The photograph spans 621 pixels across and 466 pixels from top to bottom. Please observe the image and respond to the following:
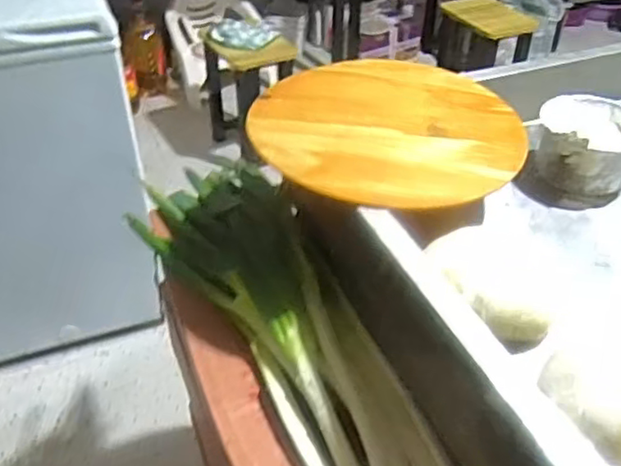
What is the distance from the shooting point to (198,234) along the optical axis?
93.4cm

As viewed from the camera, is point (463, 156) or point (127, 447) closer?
point (463, 156)

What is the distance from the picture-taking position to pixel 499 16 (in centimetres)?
234.9

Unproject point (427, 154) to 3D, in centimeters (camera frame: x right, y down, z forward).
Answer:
(14.9, -9.9, 80.9)

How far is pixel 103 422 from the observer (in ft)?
5.044

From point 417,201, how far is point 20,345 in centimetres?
128.0

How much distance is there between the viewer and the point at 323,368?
2.412 ft

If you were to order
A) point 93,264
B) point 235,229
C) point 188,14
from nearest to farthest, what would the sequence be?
point 235,229 < point 93,264 < point 188,14

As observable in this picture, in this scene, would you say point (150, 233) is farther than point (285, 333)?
Yes

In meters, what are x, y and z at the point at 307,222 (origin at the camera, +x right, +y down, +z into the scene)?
(-0.004, -0.014, 0.864)

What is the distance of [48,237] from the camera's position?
159.1cm

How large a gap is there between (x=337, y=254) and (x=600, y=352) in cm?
33.8

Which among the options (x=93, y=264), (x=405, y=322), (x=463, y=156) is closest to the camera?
(x=405, y=322)

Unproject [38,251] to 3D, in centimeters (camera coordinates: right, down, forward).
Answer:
(-66.4, 4.5, 159.5)

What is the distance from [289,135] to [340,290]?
20.7cm

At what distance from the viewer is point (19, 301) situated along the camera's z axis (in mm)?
1614

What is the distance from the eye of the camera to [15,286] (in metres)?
1.598

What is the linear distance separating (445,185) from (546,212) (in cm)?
20.1

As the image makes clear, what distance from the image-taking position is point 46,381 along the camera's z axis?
1613 mm

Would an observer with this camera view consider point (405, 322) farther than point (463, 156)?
No

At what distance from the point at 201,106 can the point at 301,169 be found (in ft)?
6.482

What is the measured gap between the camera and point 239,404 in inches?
29.92

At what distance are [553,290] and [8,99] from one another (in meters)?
1.153
